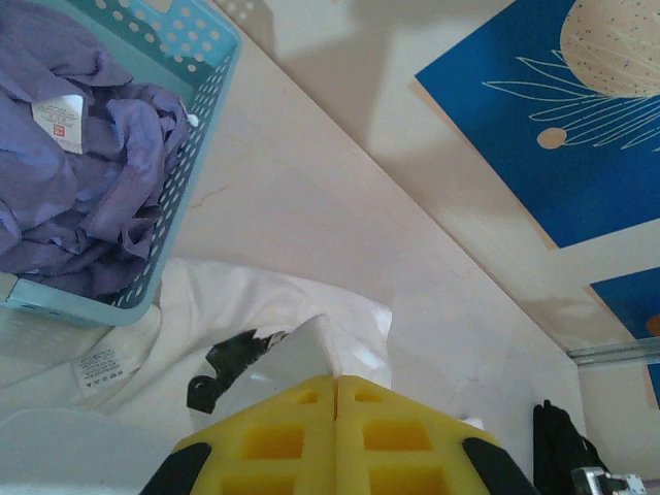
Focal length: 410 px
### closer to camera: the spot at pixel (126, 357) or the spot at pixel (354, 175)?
The spot at pixel (126, 357).

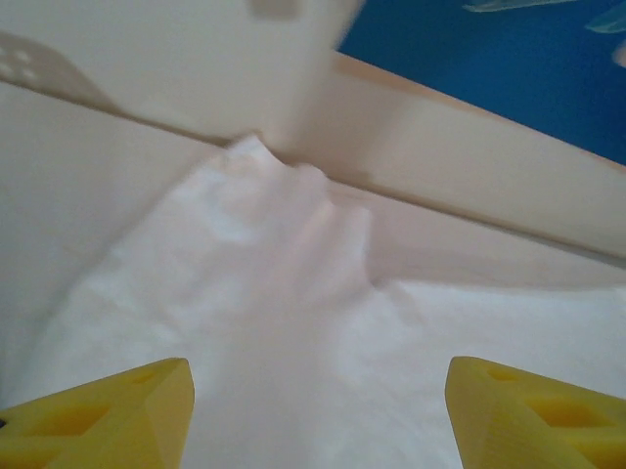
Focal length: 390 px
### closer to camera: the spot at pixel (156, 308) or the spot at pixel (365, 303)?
The spot at pixel (156, 308).

